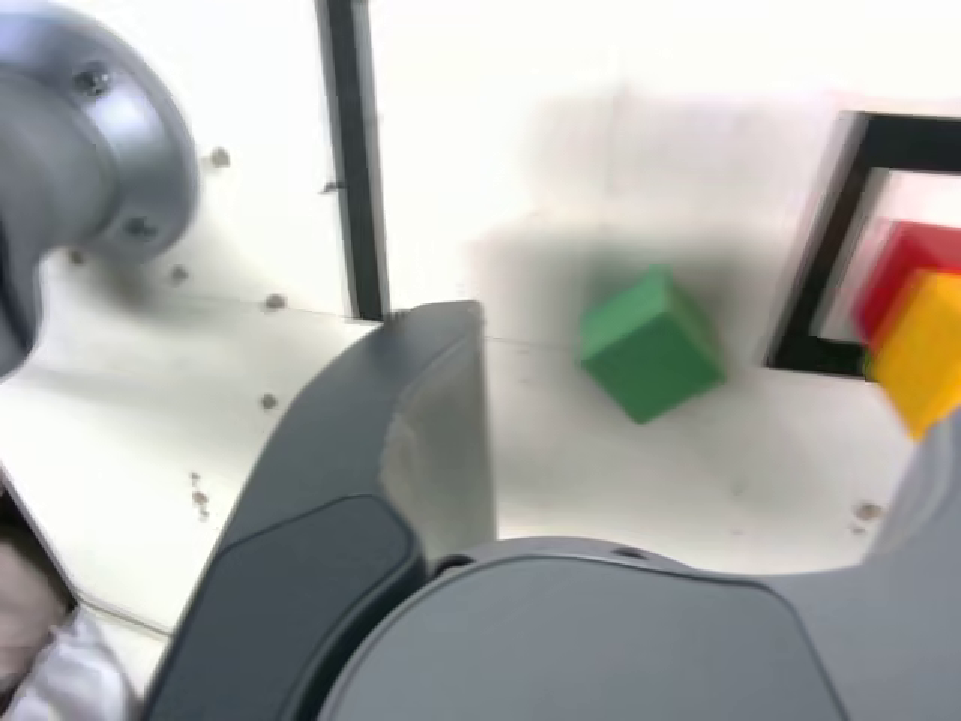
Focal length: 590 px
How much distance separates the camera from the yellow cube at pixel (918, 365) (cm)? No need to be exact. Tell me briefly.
Roughly 19cm from the viewpoint.
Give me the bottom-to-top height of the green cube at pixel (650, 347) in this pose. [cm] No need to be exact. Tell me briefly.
It's 4cm tall.
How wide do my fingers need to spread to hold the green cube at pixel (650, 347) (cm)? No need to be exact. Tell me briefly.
Maybe 5cm.
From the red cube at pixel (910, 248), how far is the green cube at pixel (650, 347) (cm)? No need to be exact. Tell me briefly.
About 9cm, straight-line.
